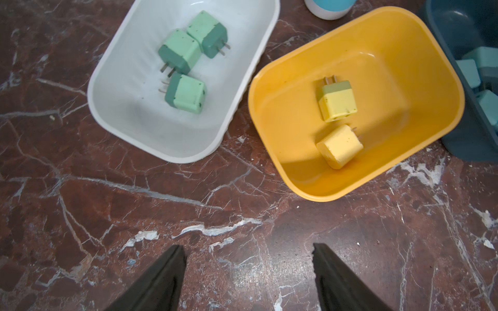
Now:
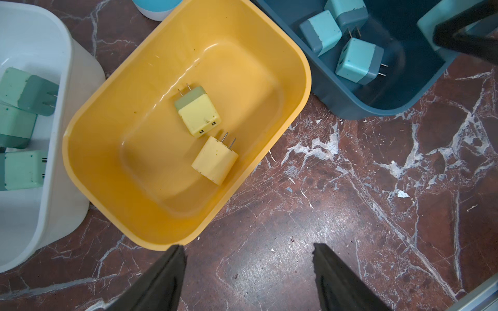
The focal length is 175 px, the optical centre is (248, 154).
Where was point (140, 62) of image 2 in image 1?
[323, 44]
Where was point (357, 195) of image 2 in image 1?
[446, 228]
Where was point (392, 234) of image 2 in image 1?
[469, 275]
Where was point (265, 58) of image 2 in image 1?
[406, 79]
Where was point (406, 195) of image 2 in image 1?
[492, 246]
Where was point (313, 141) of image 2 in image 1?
[419, 164]
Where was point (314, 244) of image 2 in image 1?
[396, 255]
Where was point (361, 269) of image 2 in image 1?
[433, 295]
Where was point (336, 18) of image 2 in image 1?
[478, 68]
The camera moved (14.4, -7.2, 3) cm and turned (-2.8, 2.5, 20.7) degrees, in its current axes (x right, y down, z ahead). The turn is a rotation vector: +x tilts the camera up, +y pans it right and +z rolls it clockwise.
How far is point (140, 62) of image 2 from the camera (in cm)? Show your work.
In image 1: (323, 44)
Lens distortion: small, but non-square pixels can throw off triangulation
Depth ≈ 18.2 cm
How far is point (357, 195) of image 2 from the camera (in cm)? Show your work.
In image 1: (446, 228)
Lens distortion: small
Corrected for the turn = (446, 228) rotated by (2.8, -2.5, -20.7) degrees = (439, 146)
Disparity in x = 439 − 357 = 82 px
Pixels from centre = 439 − 248 = 191 px
Depth = (focal length × move right − pixels from centre × move ahead) / disparity = (175 × 14.4 − 191 × 3) / 82 = (2520 − 573) / 82 = 1947 / 82 = 23.7 cm
